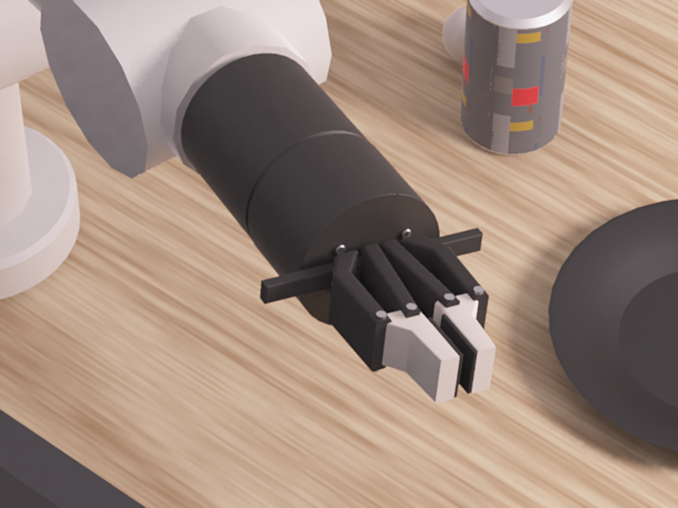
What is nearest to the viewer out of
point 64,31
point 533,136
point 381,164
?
point 381,164

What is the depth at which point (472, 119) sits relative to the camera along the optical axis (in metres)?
1.705

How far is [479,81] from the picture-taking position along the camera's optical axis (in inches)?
65.90

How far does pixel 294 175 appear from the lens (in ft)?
3.942

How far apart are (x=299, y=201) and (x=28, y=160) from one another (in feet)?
1.658

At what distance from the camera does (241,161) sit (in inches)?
48.36

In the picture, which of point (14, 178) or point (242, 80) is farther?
point (14, 178)

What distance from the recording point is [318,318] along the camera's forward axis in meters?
1.208

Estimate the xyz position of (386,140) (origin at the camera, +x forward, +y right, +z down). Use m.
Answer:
(1.725, 0.031, -0.074)

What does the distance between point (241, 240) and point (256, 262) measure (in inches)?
0.84

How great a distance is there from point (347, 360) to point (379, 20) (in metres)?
0.297

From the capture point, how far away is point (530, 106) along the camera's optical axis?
1.678 metres

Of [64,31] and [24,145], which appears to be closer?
[64,31]

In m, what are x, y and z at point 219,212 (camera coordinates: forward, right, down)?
(1.682, -0.076, -0.026)

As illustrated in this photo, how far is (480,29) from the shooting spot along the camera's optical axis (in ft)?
5.382

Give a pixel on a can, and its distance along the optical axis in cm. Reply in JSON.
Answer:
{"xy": [514, 73], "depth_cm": 165.4}

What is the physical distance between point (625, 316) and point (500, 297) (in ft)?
0.256

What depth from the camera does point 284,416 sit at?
157.5 centimetres
